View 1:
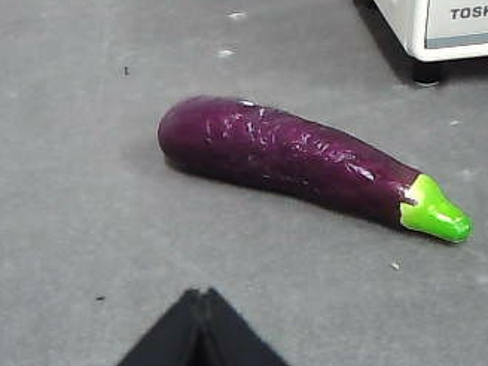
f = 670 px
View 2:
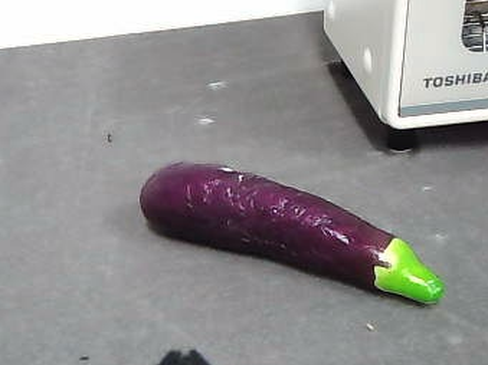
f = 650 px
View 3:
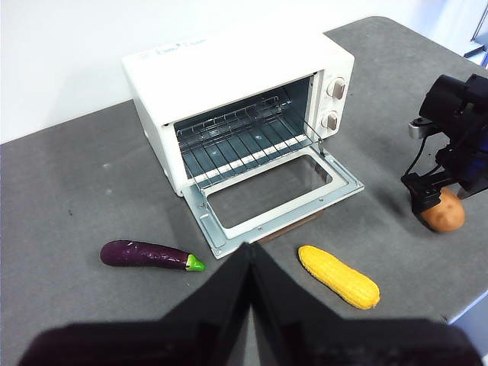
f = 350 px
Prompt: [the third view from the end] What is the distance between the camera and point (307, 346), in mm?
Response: 274mm

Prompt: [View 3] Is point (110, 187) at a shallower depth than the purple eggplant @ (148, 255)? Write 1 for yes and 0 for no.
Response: 0

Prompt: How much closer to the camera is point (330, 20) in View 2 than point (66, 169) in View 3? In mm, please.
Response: 157mm

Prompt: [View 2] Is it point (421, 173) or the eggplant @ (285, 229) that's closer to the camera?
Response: The eggplant @ (285, 229)

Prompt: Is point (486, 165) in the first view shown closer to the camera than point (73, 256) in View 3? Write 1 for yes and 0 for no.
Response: 1

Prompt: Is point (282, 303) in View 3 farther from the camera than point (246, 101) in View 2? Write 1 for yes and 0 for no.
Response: 0

